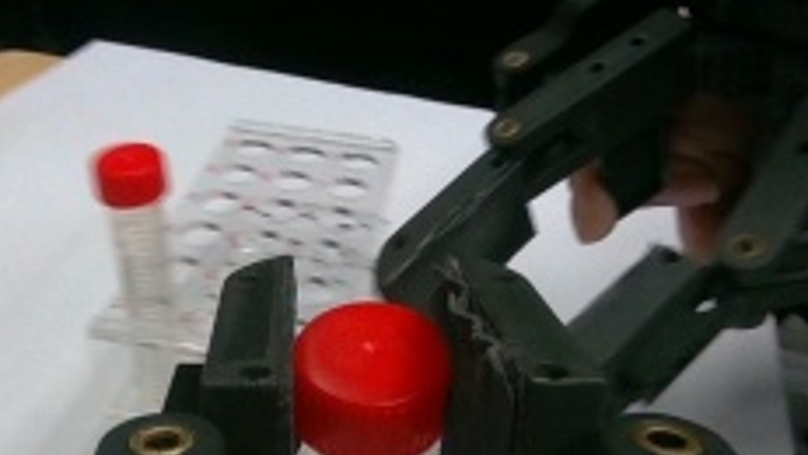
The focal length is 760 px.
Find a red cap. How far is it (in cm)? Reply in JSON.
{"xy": [131, 162], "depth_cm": 21.2}
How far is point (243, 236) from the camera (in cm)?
29.0
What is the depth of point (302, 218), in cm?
30.2
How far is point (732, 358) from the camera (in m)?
0.344
